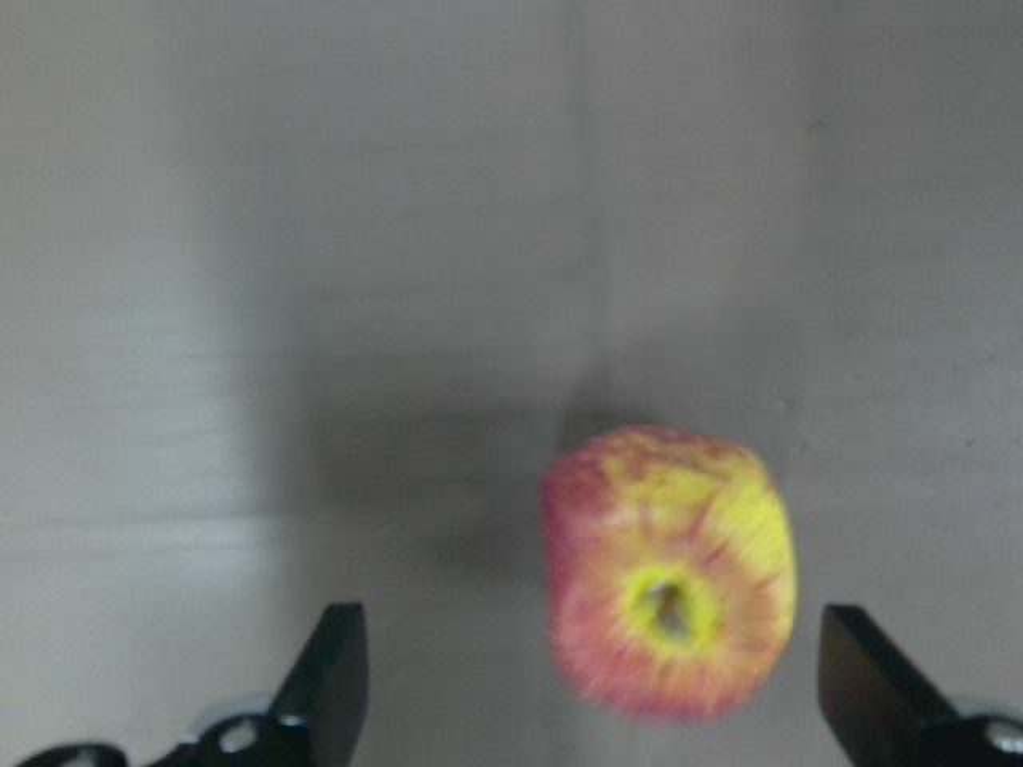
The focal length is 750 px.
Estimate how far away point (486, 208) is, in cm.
17.6
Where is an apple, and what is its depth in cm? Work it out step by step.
Position in the image: (665, 526)
Endpoints: (660, 428), (680, 720)
Apparent size = √((680 - 660)² + (720 - 428)²) = 293 px
Actual size ≈ 5.3 cm
Depth = focal length × actual size / apparent size = 750 × 5.3 / 293 = 13.6 cm
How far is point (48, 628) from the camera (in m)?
0.200
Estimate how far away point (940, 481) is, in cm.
19.2
